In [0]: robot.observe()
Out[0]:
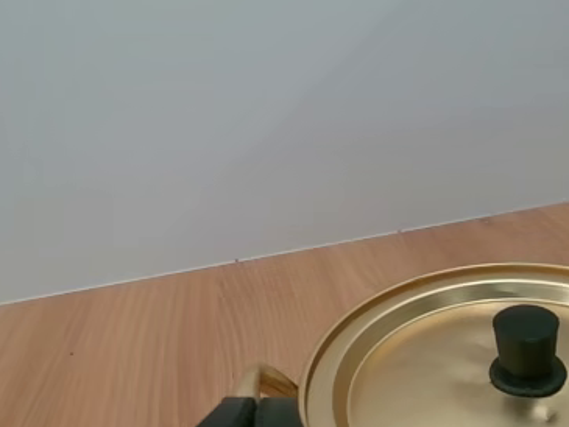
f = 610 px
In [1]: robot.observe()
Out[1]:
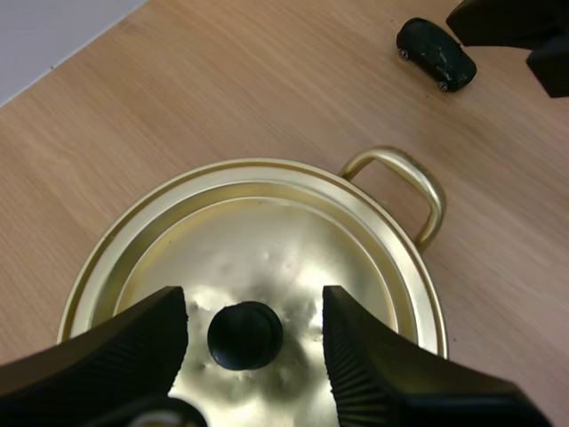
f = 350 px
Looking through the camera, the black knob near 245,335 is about 12.8cm away.
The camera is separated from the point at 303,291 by 15.8cm.
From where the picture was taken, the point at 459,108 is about 26.6cm away.
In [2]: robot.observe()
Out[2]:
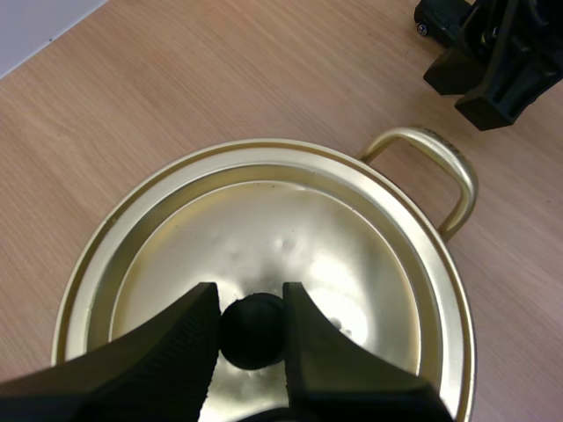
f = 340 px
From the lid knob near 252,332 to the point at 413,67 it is 22.8cm.
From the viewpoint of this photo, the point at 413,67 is 25.4cm away.
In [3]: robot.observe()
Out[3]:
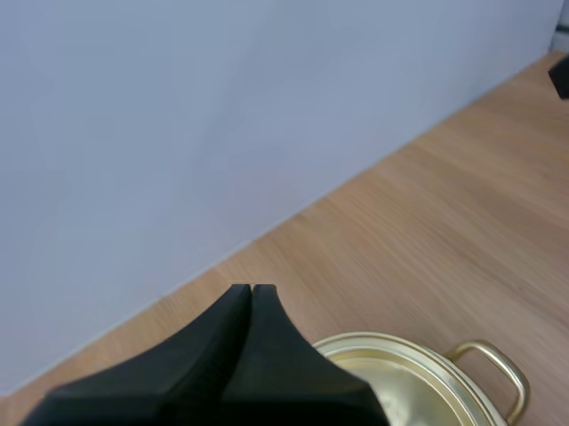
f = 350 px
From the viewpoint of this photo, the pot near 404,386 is 25.4cm away.
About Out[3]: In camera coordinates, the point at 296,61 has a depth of 35.2cm.
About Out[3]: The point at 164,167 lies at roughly 34.0cm from the camera.
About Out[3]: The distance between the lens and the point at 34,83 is 24.8cm.
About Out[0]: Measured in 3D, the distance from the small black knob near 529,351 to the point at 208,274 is 31.7cm.
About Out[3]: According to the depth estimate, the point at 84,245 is 34.3cm from the camera.
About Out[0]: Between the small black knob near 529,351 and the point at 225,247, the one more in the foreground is the small black knob near 529,351.
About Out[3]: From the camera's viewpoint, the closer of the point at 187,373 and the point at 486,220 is the point at 187,373.
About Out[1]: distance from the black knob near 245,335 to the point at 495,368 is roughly 17.1cm
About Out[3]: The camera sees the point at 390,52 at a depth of 41.2cm.
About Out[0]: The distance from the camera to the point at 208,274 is 47.8cm.
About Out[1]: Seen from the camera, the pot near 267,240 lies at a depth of 16.6cm.
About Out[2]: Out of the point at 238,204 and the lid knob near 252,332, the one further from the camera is the point at 238,204.
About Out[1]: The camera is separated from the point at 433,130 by 26.1cm.
